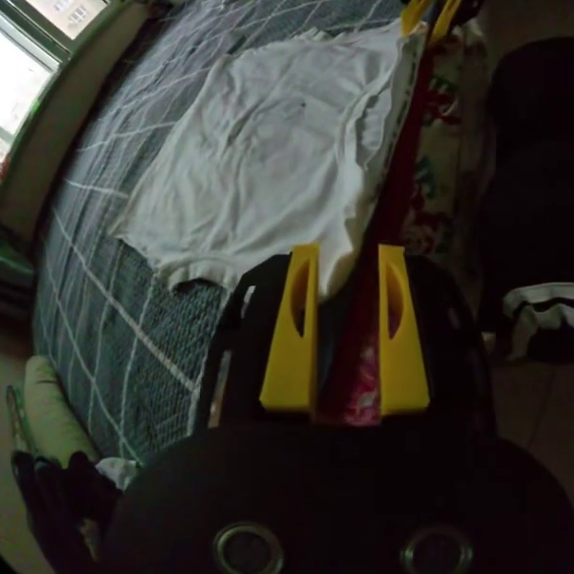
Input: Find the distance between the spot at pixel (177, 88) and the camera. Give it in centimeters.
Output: ~56.7 cm
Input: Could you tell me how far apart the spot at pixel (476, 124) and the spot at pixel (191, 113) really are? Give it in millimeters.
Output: ~505 mm
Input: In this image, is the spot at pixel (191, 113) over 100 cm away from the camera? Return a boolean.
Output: false
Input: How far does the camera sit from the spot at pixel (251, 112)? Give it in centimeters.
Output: ~33.9 cm
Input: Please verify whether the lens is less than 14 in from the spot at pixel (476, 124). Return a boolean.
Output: true
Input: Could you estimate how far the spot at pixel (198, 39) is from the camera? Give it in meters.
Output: ~0.660 m
